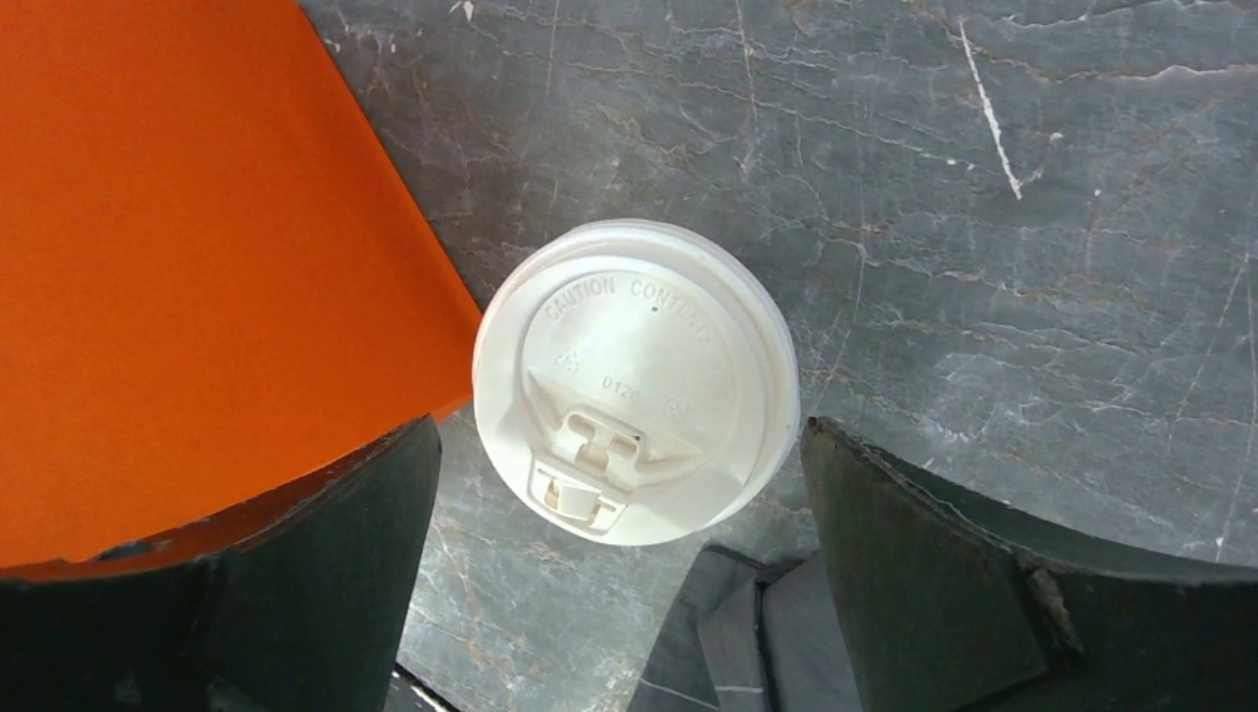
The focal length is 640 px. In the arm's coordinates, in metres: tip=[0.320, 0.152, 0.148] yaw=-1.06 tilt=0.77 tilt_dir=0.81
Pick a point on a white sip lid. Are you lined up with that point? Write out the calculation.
White sip lid: at (635, 381)
Going straight down, the gripper lands at: (638, 412)
Offset right in the image: about 0.000 m
Offset up in the image: about 0.008 m
Image right, in the arm's axes = (cos(yaw), sin(yaw)) = (cos(-1.06), sin(-1.06)) = (0.489, -0.872)
Image up, in the arm's axes = (-sin(yaw), cos(yaw)) = (0.872, 0.489)
Move = offset right * image right + offset up * image up = 0.000 * (0.489, -0.872) + 0.008 * (0.872, 0.489) = (0.007, 0.004) m
New position = tip + move = (0.320, 0.152) + (0.007, 0.004) = (0.327, 0.156) m
Length of the move = sqrt(0.007^2 + 0.004^2) = 0.008 m
Lined up (within 0.02 m)? 0.008 < 0.02, so yes
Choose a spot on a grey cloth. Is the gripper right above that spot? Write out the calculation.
Grey cloth: at (748, 653)
Going straight down, the gripper lands at: (638, 412)
Offset right in the image: about 0.023 m
Offset up in the image: about -0.122 m
Image right, in the arm's axes = (cos(yaw), sin(yaw)) = (cos(-1.06), sin(-1.06)) = (0.489, -0.872)
Image up, in the arm's axes = (-sin(yaw), cos(yaw)) = (0.872, 0.489)
Move = offset right * image right + offset up * image up = 0.023 * (0.489, -0.872) + (-0.122) * (0.872, 0.489) = (-0.095, -0.080) m
New position = tip + move = (0.320, 0.152) + (-0.095, -0.080) = (0.225, 0.072) m
Length of the move = sqrt((-0.095)^2 + (-0.080)^2) = 0.124 m
Lined up (within 0.02 m)? 0.124 >= 0.02, so no
